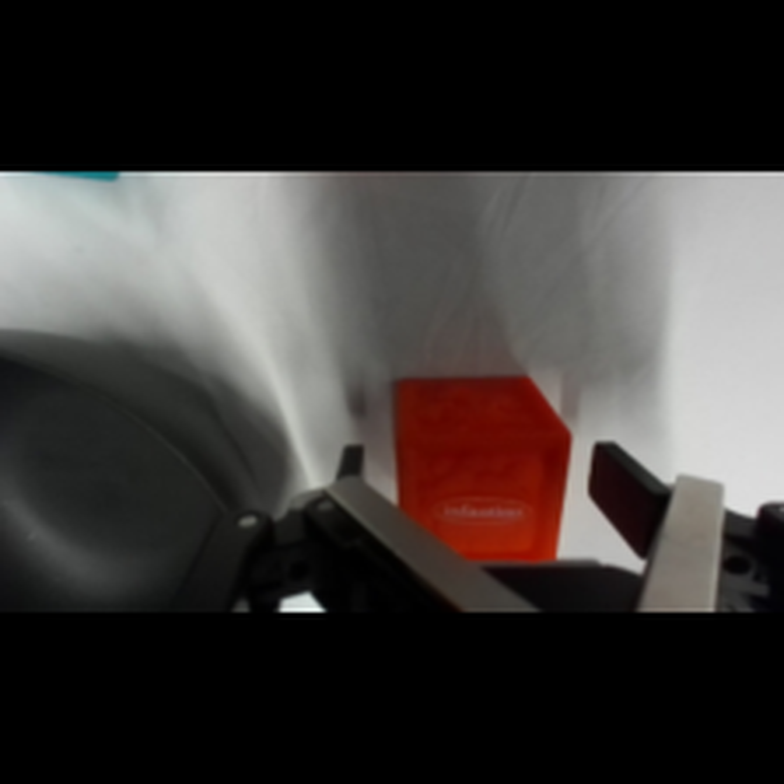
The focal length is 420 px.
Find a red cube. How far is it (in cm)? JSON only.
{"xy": [481, 463], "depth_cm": 13.9}
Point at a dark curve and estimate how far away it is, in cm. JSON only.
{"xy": [106, 481], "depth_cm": 19.7}
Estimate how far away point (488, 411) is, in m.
0.15
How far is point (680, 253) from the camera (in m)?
0.16
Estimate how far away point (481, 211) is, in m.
0.15
